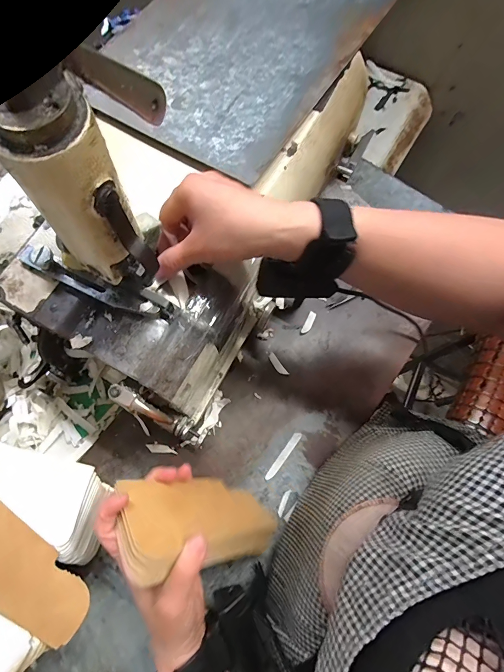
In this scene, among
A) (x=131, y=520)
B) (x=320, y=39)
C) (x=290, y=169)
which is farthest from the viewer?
(x=320, y=39)

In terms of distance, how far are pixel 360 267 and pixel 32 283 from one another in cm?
29.1

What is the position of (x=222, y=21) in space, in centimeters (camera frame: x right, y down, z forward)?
(-3.9, -36.7, 42.0)

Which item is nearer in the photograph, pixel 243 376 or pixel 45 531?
pixel 45 531

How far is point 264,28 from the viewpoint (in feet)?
1.385

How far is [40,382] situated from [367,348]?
0.418m

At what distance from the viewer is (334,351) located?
0.449m

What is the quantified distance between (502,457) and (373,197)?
42.9 centimetres

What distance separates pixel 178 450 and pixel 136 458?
0.171 ft

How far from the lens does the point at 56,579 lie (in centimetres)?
27.0

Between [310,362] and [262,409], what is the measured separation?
0.286ft

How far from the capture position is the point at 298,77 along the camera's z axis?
0.395 metres

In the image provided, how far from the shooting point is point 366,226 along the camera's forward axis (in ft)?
0.854

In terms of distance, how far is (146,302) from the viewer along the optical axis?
0.281 m

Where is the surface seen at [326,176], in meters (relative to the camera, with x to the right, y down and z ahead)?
(0.089, -0.197, 0.450)

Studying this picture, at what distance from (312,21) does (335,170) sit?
0.167 meters

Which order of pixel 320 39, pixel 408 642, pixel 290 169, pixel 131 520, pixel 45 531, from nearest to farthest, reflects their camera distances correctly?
1. pixel 408 642
2. pixel 131 520
3. pixel 45 531
4. pixel 290 169
5. pixel 320 39

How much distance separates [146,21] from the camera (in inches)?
16.29

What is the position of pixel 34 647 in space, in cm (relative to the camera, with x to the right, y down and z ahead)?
(-19.0, 27.4, 24.7)

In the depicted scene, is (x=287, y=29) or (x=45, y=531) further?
(x=287, y=29)

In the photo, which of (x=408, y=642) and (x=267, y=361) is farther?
(x=267, y=361)

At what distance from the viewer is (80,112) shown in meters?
0.152

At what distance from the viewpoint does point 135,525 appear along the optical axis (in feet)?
0.787
